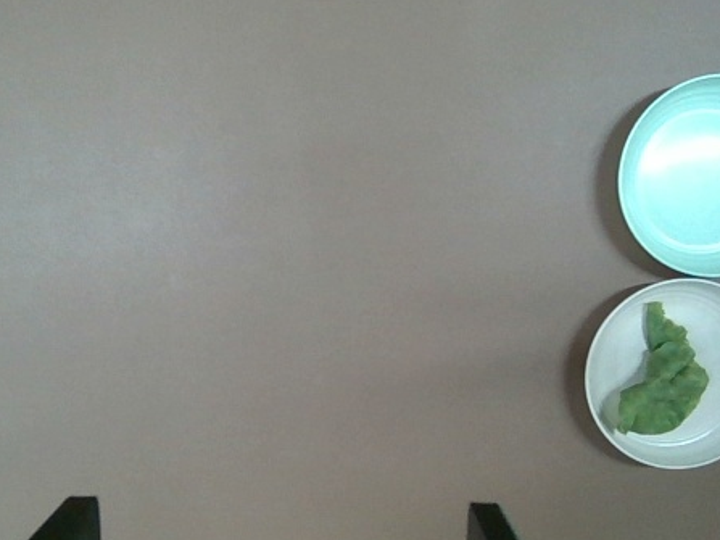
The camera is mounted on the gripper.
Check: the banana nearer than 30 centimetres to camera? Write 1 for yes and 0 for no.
Can't see any banana.

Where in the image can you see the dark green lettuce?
[662, 376]

